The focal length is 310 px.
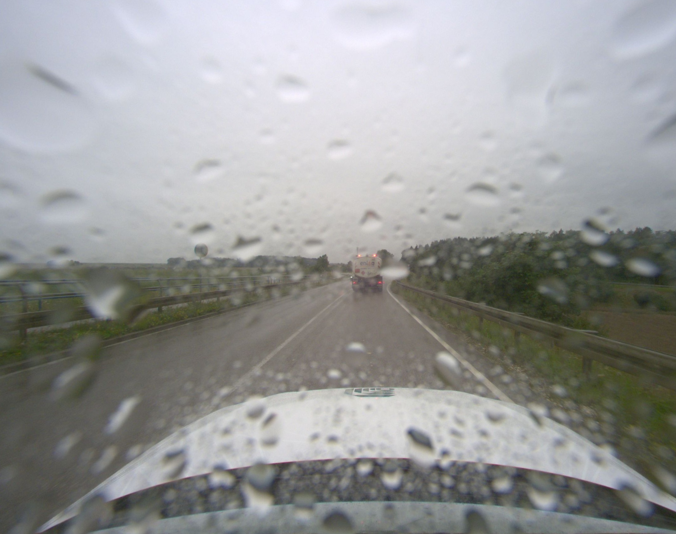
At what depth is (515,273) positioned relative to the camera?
533 inches

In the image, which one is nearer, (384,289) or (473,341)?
(473,341)

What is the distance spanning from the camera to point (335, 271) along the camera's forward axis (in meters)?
24.3

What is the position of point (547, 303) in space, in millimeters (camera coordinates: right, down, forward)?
(9271, 1570, 12703)

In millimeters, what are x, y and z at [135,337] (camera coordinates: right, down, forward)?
(-5067, 1779, 8265)

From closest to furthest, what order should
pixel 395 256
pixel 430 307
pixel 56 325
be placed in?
pixel 56 325 < pixel 430 307 < pixel 395 256

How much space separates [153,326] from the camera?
9.10 m

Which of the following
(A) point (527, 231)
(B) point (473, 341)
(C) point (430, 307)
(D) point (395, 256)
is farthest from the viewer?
(D) point (395, 256)

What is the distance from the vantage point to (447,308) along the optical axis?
35.2ft

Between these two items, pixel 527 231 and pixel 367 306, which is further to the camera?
pixel 367 306

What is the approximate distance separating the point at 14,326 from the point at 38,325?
0.42 meters

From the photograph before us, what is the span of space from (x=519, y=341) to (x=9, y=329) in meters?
9.56

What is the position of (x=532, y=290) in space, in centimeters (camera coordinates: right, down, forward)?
(920, 107, 1366)

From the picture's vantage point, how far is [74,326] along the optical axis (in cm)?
793

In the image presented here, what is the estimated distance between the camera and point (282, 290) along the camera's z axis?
22.8m

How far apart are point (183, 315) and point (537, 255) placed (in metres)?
14.8

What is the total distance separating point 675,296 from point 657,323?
32.5 m

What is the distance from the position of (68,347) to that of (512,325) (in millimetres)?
8794

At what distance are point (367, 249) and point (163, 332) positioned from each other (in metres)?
17.1

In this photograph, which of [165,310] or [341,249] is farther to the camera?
[341,249]

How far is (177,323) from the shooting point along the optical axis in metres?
9.99

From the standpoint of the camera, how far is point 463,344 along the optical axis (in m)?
6.18

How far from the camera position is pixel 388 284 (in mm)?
23750
